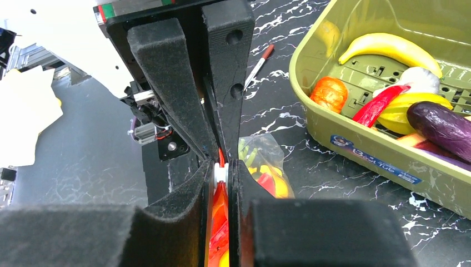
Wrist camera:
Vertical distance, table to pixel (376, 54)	0.023 meters.
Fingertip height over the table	0.294 meters.
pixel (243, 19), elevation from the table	0.359 meters.
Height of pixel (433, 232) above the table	0.000 meters.
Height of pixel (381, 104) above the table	0.074 meters.
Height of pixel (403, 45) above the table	0.056 meters.
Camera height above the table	0.429 meters.
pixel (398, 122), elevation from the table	0.059 meters.
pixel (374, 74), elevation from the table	0.022 meters.
